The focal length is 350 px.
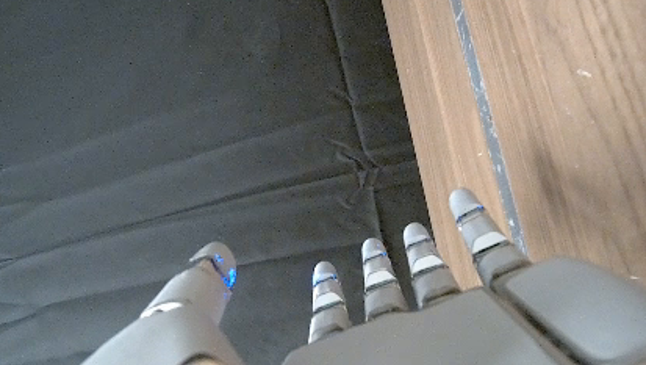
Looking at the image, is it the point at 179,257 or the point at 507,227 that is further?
the point at 179,257

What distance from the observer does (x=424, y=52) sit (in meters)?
0.401

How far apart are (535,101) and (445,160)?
190 millimetres

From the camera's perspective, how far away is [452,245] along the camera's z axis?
40.6cm

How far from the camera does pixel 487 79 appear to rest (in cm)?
25.2

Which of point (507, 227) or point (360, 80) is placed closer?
point (507, 227)

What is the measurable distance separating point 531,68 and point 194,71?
585 mm

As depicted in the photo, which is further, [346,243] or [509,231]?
[346,243]

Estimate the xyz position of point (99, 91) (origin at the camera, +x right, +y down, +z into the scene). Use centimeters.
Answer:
(-40.7, -14.7, 66.7)

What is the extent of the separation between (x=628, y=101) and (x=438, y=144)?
0.266 meters

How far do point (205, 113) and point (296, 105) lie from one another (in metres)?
0.160

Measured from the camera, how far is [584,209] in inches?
6.52

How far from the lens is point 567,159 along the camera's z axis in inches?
6.88

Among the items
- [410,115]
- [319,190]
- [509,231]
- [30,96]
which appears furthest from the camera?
[30,96]

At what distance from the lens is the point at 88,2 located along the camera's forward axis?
733 millimetres

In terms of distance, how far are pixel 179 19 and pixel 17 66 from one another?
1.074ft

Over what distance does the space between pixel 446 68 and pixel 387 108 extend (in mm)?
266

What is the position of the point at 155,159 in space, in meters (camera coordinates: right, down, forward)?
(-0.287, -0.034, 0.614)

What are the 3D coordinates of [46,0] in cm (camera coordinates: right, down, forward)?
(-54.8, -32.4, 75.0)

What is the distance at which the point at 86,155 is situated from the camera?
63.1 cm

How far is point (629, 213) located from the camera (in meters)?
0.138

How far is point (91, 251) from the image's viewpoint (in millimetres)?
576

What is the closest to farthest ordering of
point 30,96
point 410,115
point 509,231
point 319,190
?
point 509,231 < point 410,115 < point 319,190 < point 30,96
